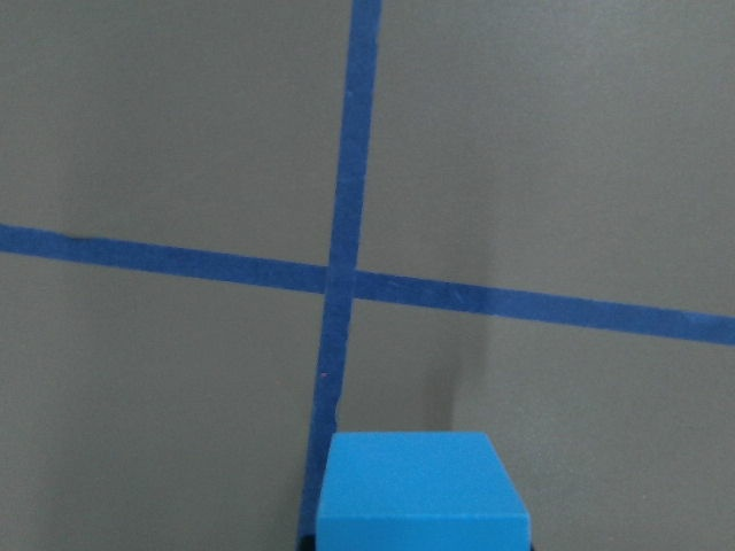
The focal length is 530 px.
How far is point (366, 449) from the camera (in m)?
0.150
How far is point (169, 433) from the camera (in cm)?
19.7
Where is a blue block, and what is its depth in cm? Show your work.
Location: (402, 490)
Opposite edges: (322, 491), (516, 491)
Size in the image = 516 - 322 = 194 px
True size: about 4.6 cm
Distance from the camera = focal length * true size / size in the image = 530 * 4.6 / 194 = 12.6 cm
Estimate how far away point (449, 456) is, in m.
0.145
